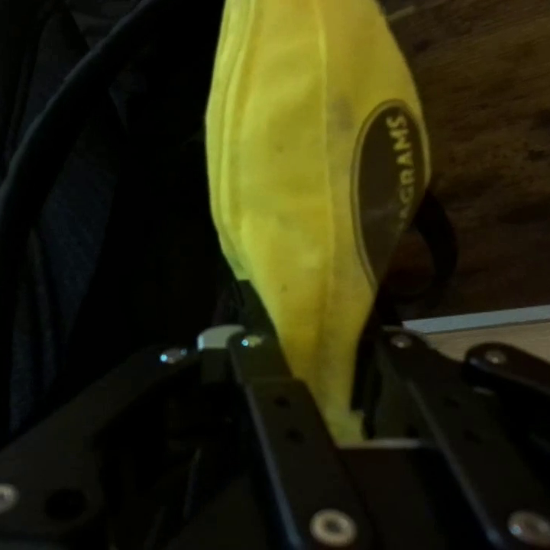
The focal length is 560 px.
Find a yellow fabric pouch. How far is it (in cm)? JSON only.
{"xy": [316, 136], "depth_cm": 12.9}
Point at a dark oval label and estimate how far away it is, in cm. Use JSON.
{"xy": [387, 159], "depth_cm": 12.9}
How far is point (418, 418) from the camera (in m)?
0.097
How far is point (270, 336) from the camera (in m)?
0.132
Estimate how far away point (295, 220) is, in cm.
13.2
